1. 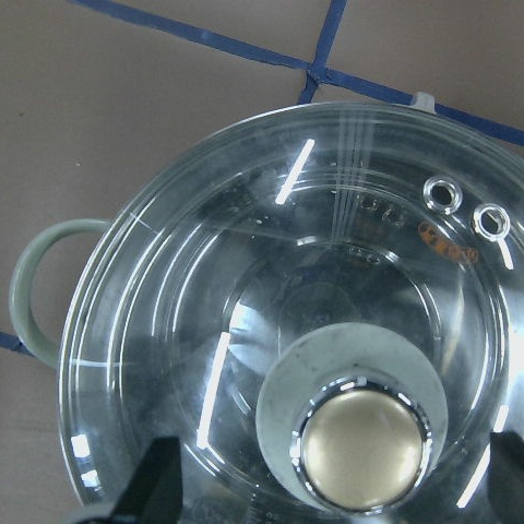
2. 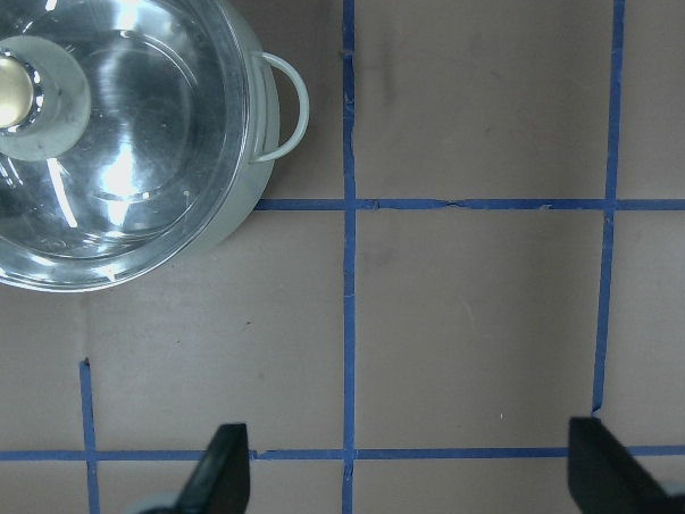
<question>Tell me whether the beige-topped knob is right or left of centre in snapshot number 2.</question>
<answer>Left</answer>
